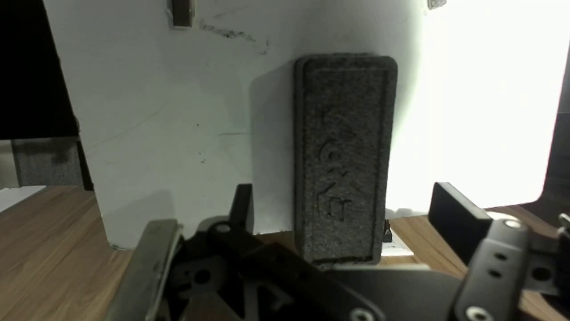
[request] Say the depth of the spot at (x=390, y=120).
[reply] around 7.3 inches
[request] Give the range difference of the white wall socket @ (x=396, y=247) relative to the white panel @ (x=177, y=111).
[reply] around 21.6 inches
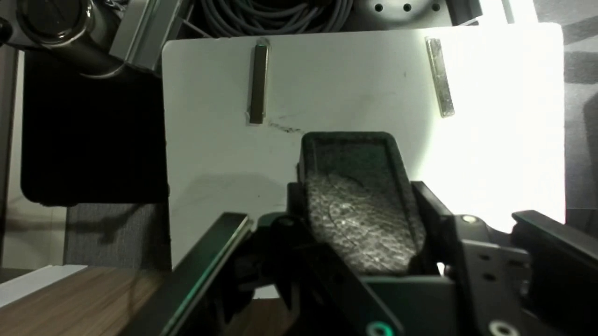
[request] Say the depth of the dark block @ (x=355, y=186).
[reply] around 5.9 inches
